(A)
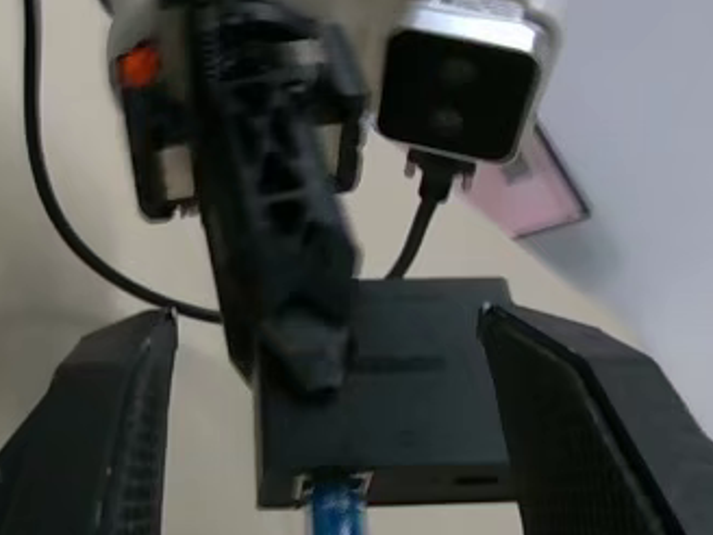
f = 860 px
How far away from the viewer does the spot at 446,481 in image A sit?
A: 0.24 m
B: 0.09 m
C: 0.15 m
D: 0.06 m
C
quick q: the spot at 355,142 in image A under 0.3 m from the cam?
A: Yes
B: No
A
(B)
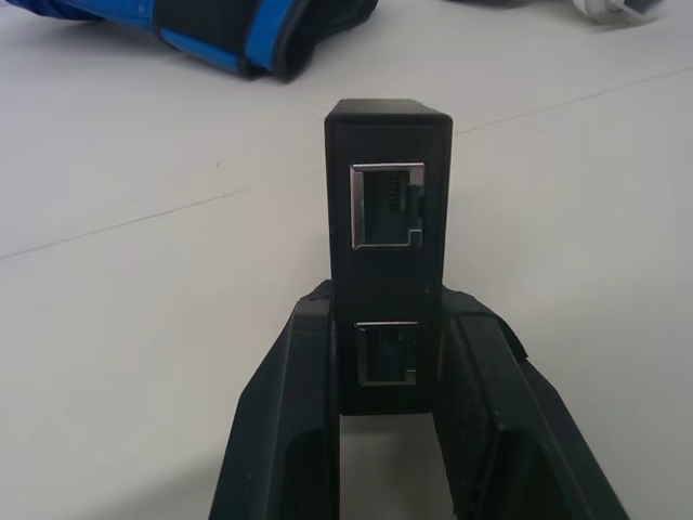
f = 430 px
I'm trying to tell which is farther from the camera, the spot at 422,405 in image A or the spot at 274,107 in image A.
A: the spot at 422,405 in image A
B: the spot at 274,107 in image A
B
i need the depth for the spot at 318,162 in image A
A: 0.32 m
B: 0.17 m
B
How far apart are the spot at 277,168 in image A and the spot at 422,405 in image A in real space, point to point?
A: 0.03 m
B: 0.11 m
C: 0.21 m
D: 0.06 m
D
